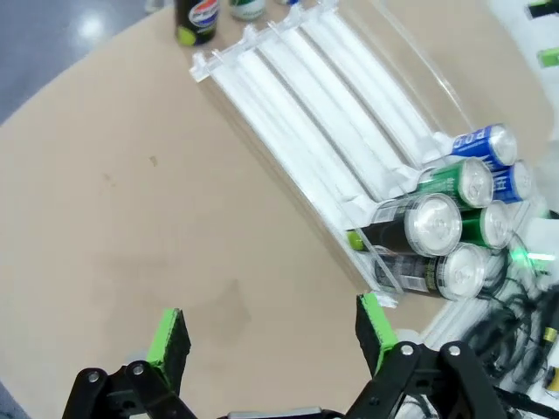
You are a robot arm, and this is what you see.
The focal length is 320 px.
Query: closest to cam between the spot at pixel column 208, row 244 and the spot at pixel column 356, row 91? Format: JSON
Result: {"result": "spot at pixel column 208, row 244"}
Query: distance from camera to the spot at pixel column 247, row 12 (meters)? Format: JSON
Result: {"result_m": 0.363}
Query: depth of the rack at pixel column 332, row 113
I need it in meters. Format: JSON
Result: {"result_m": 0.386}
